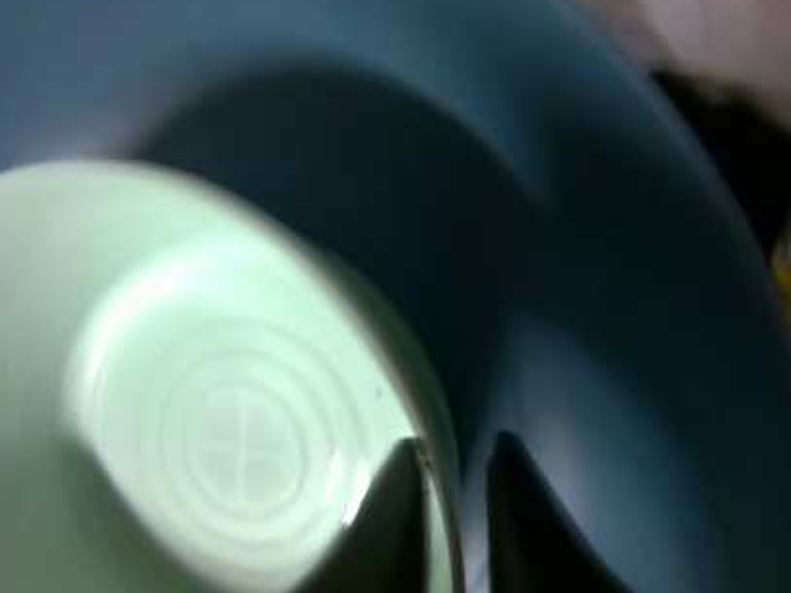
With respect to the gripper, is the pale green bowl at pixel (179, 395) located on the left or on the right? Reply in plain English. Answer: From what I can see, left.
How far forward, along the gripper's axis, is the pale green bowl at pixel (179, 395) from the tips of the jaws? Reply in plain English. Answer: Looks like 1.7 in.
